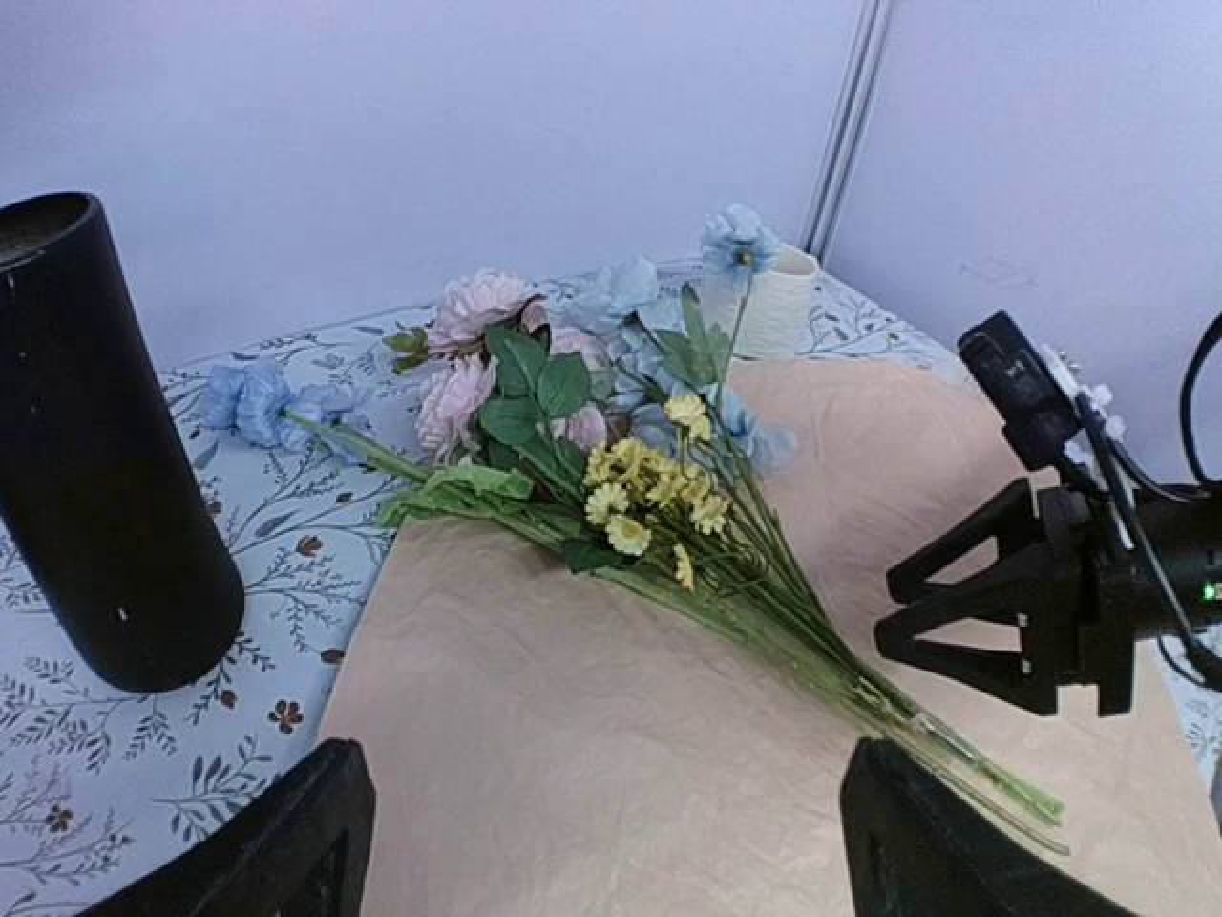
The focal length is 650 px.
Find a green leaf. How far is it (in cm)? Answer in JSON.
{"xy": [520, 354], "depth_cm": 36.4}
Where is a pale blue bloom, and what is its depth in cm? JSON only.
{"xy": [736, 234], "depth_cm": 43.9}
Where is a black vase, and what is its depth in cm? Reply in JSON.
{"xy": [104, 511], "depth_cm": 18.7}
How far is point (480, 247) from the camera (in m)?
0.555
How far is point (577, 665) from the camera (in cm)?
30.3
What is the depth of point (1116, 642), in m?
0.166
